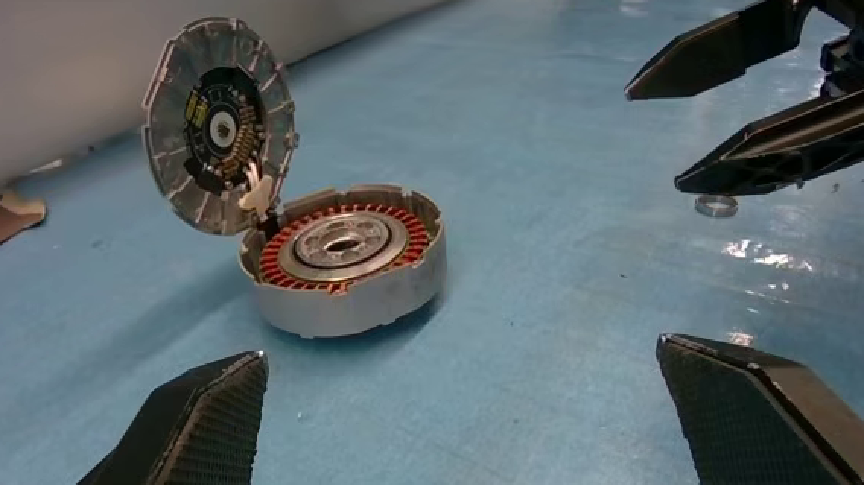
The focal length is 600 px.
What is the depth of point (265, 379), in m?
0.107
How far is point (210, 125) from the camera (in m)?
0.244
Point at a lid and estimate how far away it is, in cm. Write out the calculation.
Location: (219, 137)
Edge pixels: (220, 19), (220, 233)
Apparent size = 233 - 19 = 214 px
Physical size ~ 8.5 cm
Depth = focal length * physical size / apparent size = 600 * 8.5 / 214 = 23.8 cm
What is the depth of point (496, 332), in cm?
25.7
